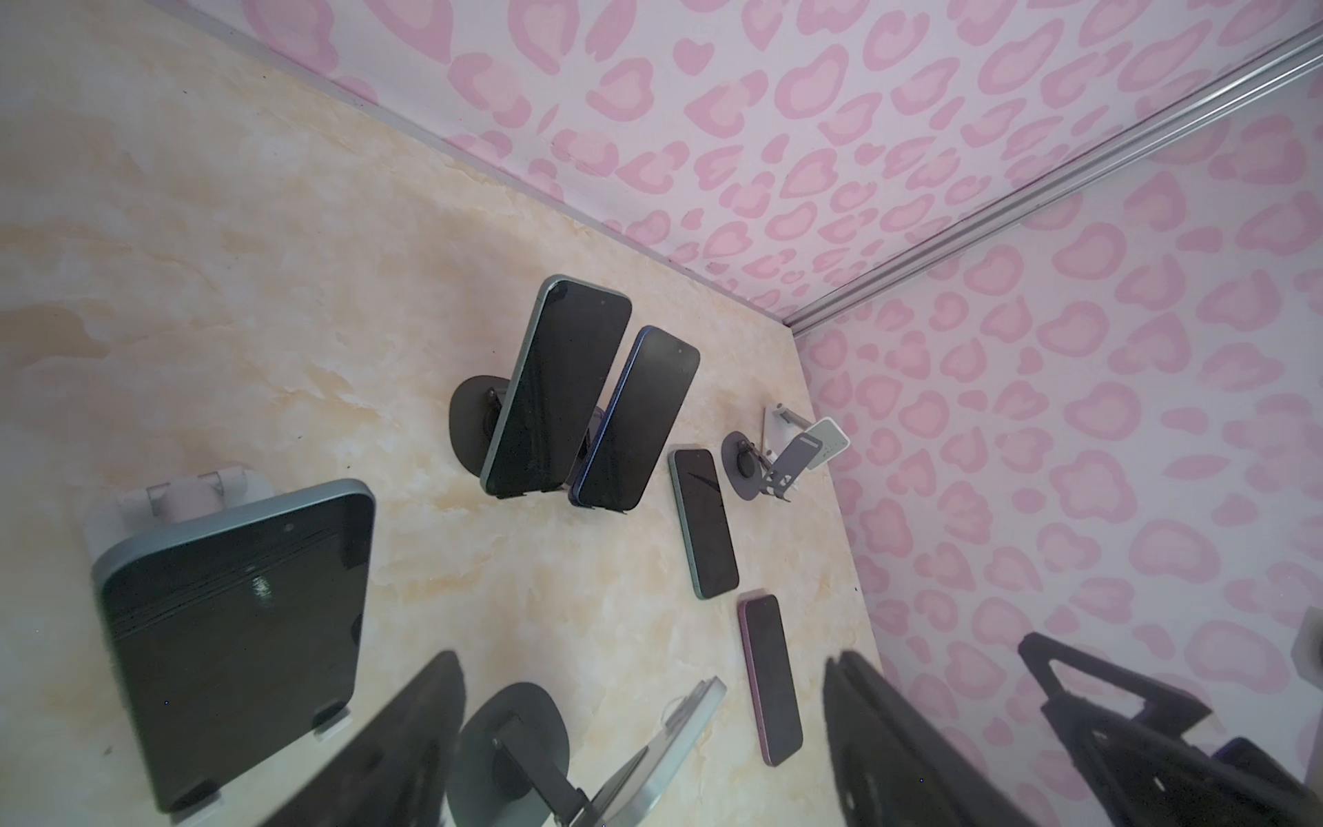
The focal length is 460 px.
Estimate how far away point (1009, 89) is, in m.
0.51
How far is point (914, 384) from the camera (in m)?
0.77
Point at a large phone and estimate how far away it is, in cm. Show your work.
Pixel: (581, 314)
Edges: (521, 493), (590, 284)
Size in the image = √((590 - 521)² + (493 - 284)²) = 220 px
Physical size ≈ 14.4 cm
Distance = focal length · physical size / size in the image = 460 · 14.4 / 220 = 30.1 cm
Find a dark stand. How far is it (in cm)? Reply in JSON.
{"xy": [512, 756], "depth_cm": 27.9}
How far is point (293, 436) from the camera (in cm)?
27.2
